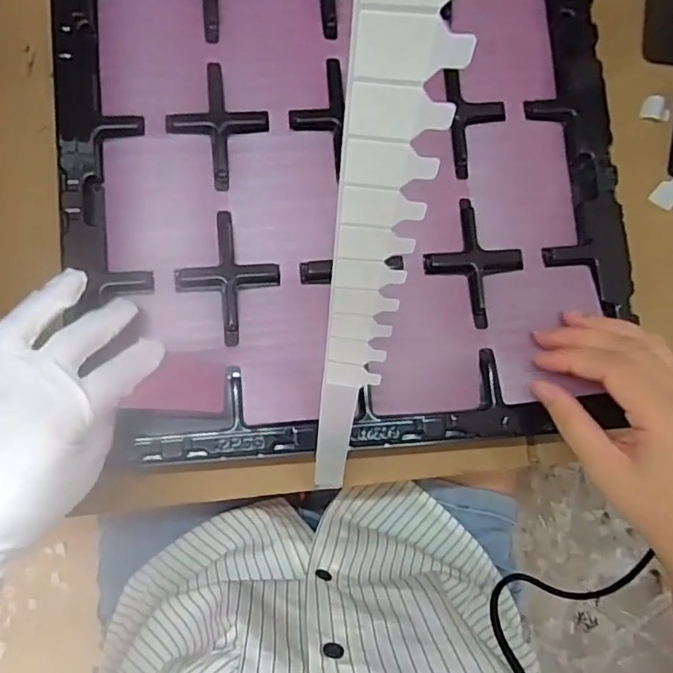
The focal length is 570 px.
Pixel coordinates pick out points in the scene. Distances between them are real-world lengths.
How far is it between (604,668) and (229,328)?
2.718ft

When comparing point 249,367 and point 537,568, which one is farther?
point 537,568

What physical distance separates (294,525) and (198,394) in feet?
0.587

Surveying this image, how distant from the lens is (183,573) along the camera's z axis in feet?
1.491

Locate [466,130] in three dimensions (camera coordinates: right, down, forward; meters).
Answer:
(0.088, -0.140, 0.408)

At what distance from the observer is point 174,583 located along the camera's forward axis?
44.9cm

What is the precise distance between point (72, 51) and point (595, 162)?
0.358 metres

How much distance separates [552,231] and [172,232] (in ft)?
0.845

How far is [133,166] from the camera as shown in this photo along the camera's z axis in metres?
0.383

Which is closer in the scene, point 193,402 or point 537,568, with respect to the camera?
point 193,402

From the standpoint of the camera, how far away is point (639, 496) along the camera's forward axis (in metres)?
0.321

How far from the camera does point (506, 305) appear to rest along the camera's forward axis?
1.279 ft

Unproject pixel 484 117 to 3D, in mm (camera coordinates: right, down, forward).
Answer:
(101, -150, 411)

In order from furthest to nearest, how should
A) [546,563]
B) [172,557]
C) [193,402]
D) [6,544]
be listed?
[546,563], [172,557], [193,402], [6,544]

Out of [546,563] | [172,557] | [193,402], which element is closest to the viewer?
[193,402]

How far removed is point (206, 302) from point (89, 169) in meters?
0.115

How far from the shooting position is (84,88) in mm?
384

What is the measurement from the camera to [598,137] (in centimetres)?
41.2

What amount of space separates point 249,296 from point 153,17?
222 millimetres

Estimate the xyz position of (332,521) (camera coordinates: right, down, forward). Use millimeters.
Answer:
(-5, 157, 476)

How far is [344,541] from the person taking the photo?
455 millimetres

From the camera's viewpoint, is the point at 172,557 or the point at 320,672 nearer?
the point at 320,672

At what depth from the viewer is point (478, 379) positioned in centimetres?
37.8
